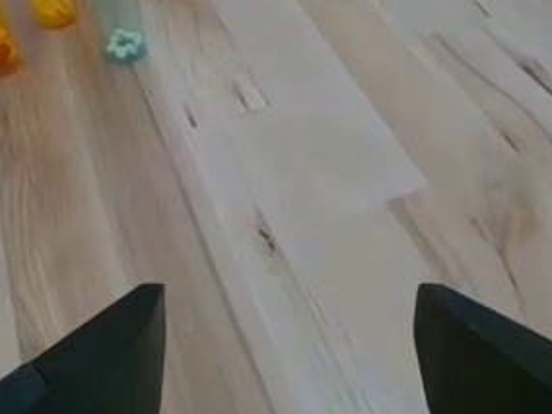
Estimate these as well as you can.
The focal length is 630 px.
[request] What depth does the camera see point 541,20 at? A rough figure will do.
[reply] 0.34m
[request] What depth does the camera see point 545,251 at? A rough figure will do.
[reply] 0.26m
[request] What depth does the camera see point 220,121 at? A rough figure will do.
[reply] 0.30m
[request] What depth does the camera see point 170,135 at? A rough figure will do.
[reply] 0.29m
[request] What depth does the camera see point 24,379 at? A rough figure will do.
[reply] 0.07m
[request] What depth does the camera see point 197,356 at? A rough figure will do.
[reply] 0.23m
